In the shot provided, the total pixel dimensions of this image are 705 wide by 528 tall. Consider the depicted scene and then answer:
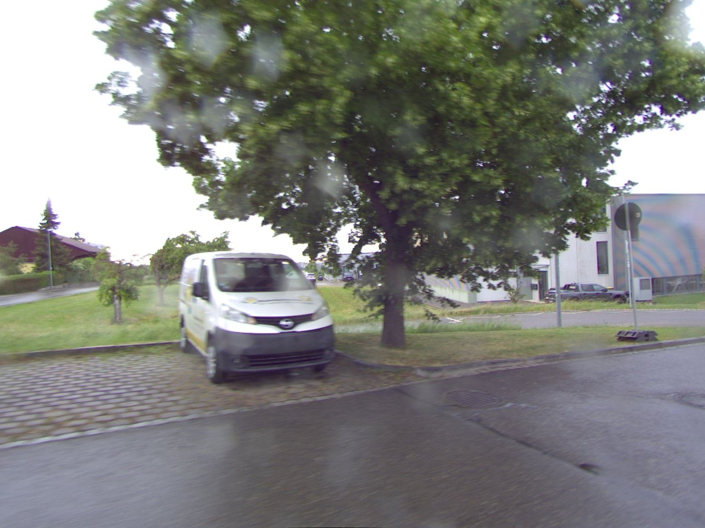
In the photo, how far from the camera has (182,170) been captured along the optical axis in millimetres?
6357

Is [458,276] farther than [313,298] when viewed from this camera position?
Yes

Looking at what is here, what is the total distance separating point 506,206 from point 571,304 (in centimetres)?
1879

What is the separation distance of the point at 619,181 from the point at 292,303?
219 inches

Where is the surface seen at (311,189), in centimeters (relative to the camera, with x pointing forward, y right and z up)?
(604, -58, 99)

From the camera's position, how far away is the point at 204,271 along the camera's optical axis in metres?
6.50

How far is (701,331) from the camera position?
1038 cm

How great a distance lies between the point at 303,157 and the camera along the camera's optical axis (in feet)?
16.1

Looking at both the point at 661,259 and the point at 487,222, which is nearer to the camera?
the point at 487,222

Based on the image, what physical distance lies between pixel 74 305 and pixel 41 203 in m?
35.6

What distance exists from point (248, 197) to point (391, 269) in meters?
2.98

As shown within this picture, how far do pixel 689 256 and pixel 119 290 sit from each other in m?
46.4

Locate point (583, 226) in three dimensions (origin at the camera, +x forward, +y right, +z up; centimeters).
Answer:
(893, 466, 72)

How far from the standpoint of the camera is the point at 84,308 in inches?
1331

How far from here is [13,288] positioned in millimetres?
51643

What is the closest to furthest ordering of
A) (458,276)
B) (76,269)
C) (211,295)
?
(211,295) < (458,276) < (76,269)

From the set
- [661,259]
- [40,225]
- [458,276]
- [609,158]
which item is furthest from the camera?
[40,225]

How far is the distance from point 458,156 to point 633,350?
233 inches

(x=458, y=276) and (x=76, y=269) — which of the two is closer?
(x=458, y=276)

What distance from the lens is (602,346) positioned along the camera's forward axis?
8.34 meters

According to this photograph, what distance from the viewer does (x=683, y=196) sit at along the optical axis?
126ft

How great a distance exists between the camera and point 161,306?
1449 inches

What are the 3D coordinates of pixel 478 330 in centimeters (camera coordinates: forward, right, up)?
(1088, 311, -159)
